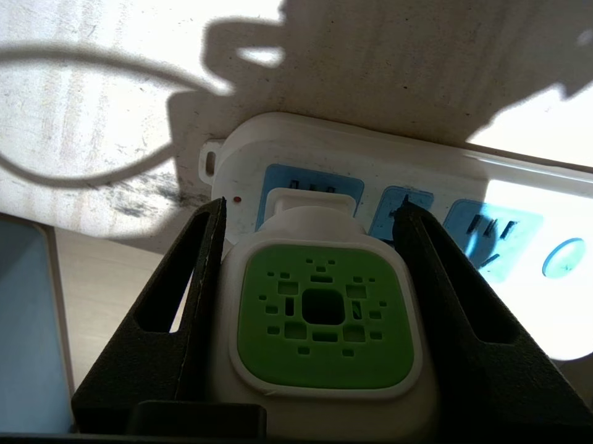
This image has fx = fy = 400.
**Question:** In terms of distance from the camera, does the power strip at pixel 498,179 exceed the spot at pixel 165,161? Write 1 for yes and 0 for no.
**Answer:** 0

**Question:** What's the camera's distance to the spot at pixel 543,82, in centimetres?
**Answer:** 14.8 centimetres

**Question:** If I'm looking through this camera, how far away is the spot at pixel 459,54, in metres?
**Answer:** 0.145 metres

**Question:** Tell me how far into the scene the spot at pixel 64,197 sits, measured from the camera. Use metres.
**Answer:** 0.192 metres

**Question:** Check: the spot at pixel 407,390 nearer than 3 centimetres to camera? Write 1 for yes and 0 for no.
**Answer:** 0

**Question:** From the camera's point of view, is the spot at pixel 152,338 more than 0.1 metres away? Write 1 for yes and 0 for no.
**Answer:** 0

